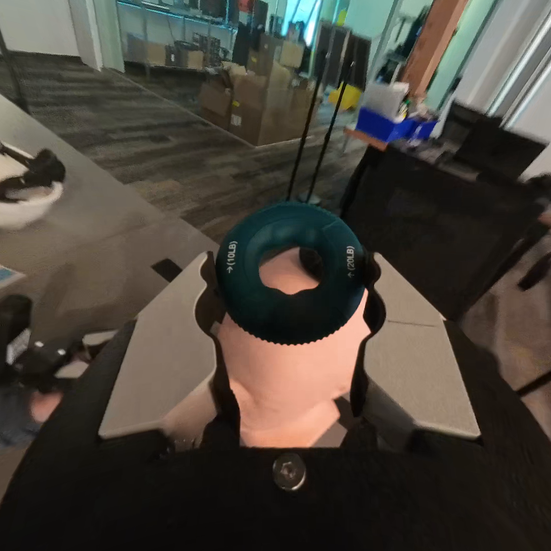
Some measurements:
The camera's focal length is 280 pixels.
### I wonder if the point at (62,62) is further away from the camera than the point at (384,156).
Yes

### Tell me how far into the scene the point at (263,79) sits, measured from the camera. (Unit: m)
2.98m

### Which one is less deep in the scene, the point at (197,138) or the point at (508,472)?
The point at (508,472)

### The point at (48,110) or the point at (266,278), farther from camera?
The point at (48,110)

